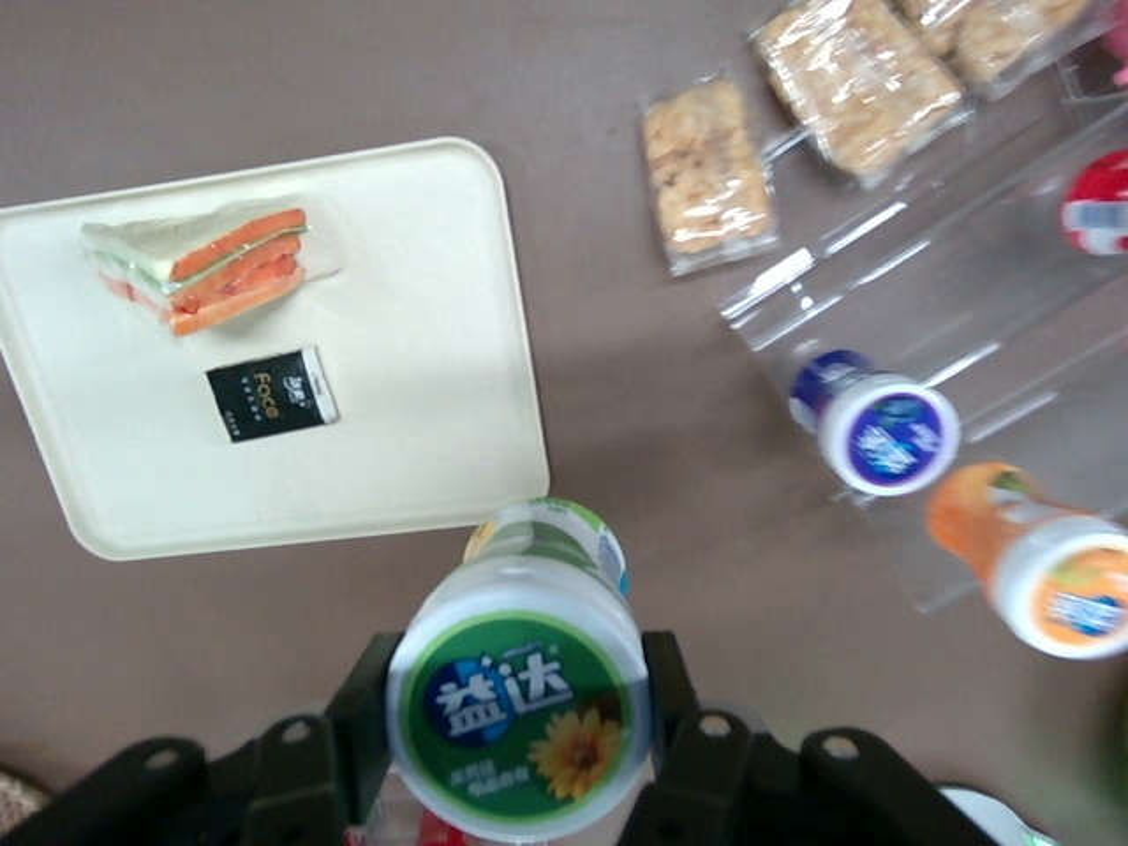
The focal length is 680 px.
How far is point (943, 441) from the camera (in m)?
0.303
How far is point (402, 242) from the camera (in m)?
0.457
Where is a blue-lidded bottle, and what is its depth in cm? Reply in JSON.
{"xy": [885, 432], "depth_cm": 30.3}
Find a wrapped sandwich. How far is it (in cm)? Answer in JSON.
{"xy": [210, 265], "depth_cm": 39.1}
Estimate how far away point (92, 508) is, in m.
0.533
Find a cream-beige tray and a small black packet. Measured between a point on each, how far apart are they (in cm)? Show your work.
Cream-beige tray: at (406, 353), depth ≈ 48.0 cm
Small black packet: at (274, 395), depth ≈ 46.4 cm
Difference in the image plane ≈ 9.3 cm
Depth difference = 48.0 - 46.4 = 1.6 cm
Total distance = √(difference in the image plane² + depth difference²) = √(9.3² + 1.6²) = 9.4 cm
